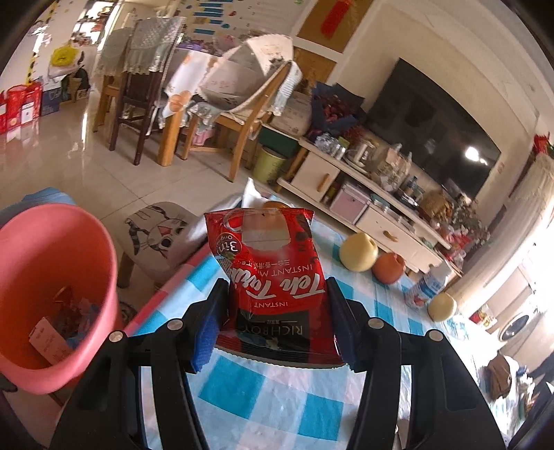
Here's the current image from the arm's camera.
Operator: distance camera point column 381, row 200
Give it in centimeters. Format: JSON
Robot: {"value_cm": 140.6}
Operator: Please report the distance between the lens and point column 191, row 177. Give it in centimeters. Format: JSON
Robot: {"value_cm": 125.4}
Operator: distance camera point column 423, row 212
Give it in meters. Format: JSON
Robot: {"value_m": 1.429}
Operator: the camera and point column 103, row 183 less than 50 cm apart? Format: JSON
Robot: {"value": false}
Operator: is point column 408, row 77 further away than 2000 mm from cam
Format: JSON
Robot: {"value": false}
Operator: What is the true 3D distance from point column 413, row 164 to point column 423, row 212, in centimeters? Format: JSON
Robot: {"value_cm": 39.2}
